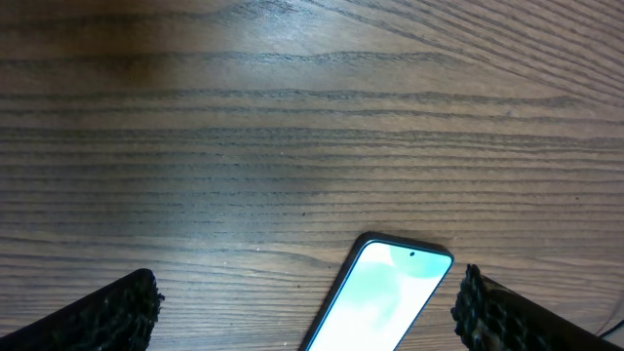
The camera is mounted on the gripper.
Along the approach vector, what's the offset from the TCP to the phone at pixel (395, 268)? [centimetres]
=> roughly 8.6 cm
Where is the phone left-right relative to the gripper fingers, and how far? [centimetres]
=> right: 5.4 cm
